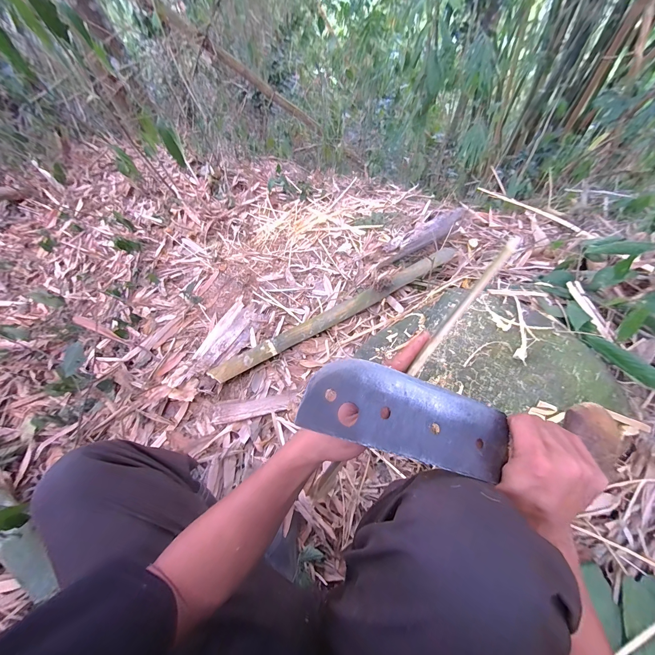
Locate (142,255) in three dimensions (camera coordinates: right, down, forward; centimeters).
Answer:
(-90.3, -35.3, 137.5)

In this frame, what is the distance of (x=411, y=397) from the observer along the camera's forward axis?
0.256 m

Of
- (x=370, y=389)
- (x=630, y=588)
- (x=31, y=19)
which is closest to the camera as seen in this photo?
(x=370, y=389)

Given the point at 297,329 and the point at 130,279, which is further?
the point at 130,279

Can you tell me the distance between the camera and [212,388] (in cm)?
93.1

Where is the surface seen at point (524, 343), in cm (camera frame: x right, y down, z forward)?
(38.8, 3.1, 55.4)

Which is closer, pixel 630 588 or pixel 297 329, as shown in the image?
pixel 630 588

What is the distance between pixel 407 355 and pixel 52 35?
159.5 cm

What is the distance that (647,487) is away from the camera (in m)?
0.518

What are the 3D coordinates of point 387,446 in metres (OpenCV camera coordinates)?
(0.051, 0.102, 0.240)

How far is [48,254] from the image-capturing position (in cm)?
140.2

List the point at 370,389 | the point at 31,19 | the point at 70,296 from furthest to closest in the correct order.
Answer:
the point at 70,296 → the point at 31,19 → the point at 370,389

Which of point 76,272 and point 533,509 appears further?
point 76,272

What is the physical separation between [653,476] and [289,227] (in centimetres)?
149.0

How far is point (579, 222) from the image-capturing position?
1.036 meters

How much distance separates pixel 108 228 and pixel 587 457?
1.922 m

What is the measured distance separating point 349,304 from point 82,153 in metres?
2.389

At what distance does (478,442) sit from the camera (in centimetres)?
27.1

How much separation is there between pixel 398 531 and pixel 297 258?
1.254 metres

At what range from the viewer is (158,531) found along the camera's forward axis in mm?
396

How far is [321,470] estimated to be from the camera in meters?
0.648

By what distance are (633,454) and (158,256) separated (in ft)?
5.775

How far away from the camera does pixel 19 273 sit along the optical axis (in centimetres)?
133.9
